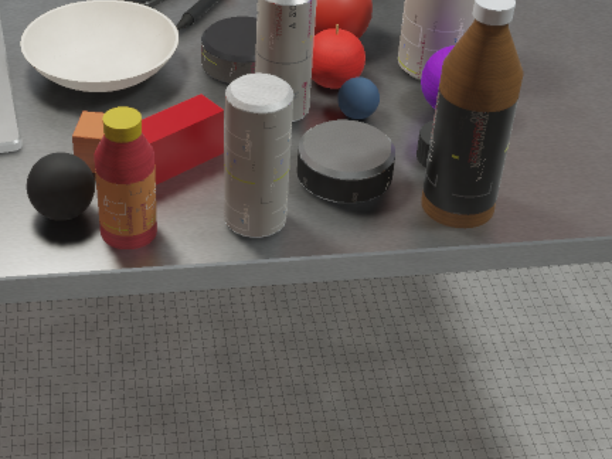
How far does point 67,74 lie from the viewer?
1.10 m

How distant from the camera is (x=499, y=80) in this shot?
2.852 ft

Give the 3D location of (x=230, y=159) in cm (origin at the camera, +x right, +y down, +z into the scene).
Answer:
(-6.1, -5.6, 89.1)

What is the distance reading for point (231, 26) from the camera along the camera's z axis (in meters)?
1.13

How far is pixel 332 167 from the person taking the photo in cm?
95.8

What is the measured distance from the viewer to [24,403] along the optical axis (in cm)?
168.3

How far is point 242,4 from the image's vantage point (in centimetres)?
123.2

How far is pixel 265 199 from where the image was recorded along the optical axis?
2.971ft

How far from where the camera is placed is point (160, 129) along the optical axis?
965 millimetres

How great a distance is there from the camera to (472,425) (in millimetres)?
1708
